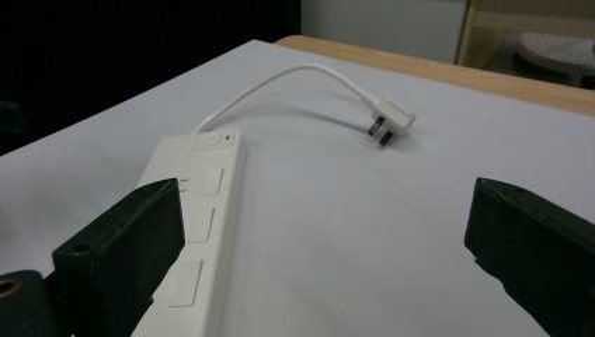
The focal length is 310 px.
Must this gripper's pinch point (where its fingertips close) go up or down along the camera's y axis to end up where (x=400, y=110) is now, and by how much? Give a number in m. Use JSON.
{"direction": "up", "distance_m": 0.058}

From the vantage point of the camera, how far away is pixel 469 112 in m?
0.314

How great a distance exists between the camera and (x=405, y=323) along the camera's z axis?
172mm

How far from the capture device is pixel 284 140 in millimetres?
320

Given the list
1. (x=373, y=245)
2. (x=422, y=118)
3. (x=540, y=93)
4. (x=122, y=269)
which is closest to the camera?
(x=122, y=269)

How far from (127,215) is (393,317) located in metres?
0.160

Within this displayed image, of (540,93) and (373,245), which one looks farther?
(540,93)

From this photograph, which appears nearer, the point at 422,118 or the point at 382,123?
the point at 382,123

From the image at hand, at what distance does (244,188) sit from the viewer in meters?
0.272

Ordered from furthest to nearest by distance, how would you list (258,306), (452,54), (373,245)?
(452,54)
(373,245)
(258,306)

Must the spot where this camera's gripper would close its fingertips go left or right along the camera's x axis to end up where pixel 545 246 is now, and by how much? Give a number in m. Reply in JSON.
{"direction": "right", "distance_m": 0.045}

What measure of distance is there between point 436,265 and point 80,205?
12.14 inches

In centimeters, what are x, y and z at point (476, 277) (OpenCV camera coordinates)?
(11.0, 6.7, 18.6)

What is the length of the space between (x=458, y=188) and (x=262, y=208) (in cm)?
15.8

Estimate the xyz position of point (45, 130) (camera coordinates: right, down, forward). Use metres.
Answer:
(-0.677, -0.103, 0.814)

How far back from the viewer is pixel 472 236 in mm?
86

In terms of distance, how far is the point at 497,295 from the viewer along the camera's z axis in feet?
0.577

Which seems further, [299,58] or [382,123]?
[299,58]

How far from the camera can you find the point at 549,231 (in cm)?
6.5

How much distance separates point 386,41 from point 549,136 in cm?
129.2

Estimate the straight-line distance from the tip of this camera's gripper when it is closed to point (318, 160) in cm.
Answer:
17.5

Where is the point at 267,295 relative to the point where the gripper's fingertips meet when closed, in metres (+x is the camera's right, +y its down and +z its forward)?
(-0.028, 0.075, 0.083)

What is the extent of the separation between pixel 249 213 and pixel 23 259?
7.33 inches

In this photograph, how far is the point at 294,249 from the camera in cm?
21.9

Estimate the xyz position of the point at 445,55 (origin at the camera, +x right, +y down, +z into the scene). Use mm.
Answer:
(643, -488, 1312)

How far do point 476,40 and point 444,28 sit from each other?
0.170m

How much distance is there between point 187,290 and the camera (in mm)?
179
